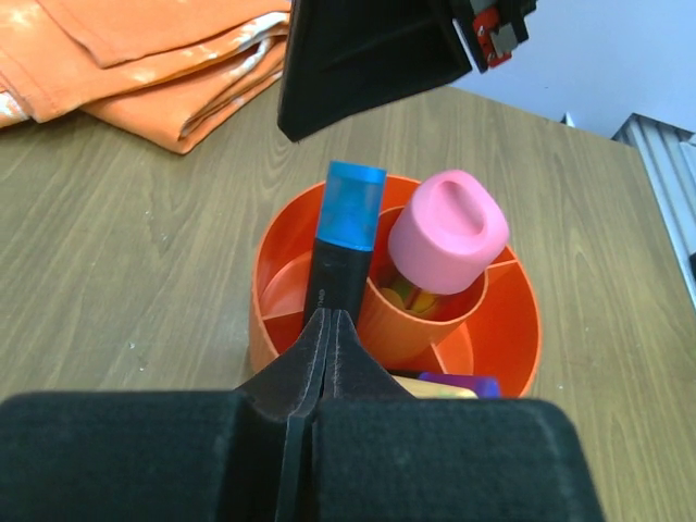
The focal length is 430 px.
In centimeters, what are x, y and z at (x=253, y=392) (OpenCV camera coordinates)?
(-1.8, 2.3, 7.8)

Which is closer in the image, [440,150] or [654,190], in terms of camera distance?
[440,150]

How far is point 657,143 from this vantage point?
0.54m

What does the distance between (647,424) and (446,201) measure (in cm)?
28.5

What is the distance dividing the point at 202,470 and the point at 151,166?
1.123 feet

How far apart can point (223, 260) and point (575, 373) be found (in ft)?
0.92

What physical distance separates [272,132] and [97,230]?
6.60 inches

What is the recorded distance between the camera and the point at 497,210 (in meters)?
0.16

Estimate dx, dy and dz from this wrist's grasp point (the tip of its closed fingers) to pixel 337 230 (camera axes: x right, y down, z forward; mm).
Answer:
(1, -33, 19)

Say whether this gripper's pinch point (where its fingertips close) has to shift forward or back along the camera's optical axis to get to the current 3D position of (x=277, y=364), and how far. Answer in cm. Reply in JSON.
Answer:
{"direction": "back", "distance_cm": 5.4}

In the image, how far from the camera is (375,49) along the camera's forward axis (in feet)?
0.50

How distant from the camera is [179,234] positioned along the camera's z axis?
0.30 m

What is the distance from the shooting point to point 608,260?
0.40m

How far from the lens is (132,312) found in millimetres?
267

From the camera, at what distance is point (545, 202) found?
42.4cm

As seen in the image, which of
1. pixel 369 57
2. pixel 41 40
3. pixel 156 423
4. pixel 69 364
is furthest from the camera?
pixel 41 40

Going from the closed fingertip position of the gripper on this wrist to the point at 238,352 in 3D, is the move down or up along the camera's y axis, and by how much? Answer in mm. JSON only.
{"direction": "down", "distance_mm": 36}

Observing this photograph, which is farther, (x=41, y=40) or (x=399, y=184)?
(x=41, y=40)

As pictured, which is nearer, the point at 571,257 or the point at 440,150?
the point at 571,257

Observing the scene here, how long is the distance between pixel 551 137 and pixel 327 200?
0.42m

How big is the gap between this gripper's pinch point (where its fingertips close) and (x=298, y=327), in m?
0.05

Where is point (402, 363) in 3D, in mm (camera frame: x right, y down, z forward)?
(25, 47, 206)

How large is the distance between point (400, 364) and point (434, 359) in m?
0.02

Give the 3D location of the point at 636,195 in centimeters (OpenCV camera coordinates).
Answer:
(31.8, -7.9, 46.9)

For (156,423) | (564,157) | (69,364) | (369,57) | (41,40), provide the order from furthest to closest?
(564,157) → (41,40) → (69,364) → (369,57) → (156,423)

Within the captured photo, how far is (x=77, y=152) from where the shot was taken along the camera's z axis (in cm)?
31.8

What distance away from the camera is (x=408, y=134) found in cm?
42.7
